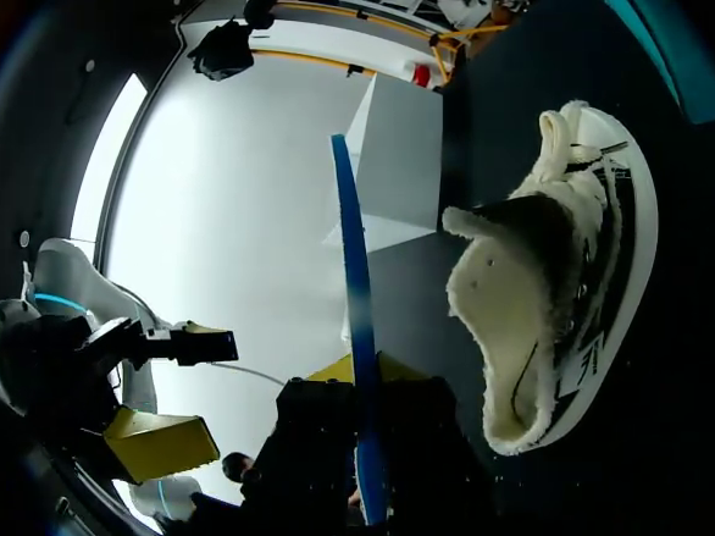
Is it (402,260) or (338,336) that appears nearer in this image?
(402,260)

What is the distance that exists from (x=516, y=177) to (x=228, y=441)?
82.73 inches

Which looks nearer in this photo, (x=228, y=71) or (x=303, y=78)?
(x=228, y=71)

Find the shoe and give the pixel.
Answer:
[563,292]

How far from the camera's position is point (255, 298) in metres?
1.487

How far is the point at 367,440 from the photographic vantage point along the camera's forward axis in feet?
0.267

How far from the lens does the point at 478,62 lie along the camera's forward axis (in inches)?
11.38

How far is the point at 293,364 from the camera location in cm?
154.2

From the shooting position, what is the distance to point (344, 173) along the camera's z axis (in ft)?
0.381

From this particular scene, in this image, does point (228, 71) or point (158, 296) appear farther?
point (158, 296)

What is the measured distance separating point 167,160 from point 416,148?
1788 mm

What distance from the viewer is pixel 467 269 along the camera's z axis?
15.5cm

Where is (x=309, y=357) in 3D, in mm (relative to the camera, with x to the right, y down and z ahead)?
(-312, 570, 1568)

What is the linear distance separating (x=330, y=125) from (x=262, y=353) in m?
1.566

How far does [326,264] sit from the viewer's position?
1.587 metres

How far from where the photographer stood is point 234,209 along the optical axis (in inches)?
56.95

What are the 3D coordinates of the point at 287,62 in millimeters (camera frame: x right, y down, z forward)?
(-568, -1582, 1479)

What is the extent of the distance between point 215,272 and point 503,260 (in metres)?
1.606
